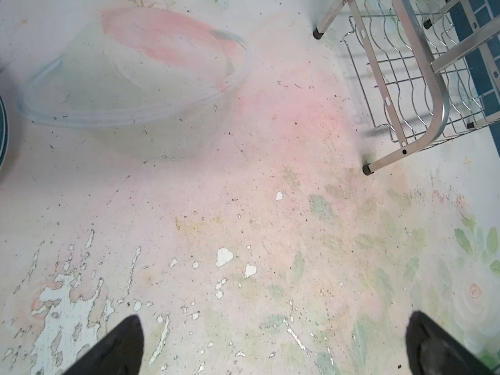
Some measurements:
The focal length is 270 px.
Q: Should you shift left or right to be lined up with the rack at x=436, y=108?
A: I'm going with right.
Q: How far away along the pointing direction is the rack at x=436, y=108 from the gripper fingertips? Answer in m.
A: 0.225 meters.
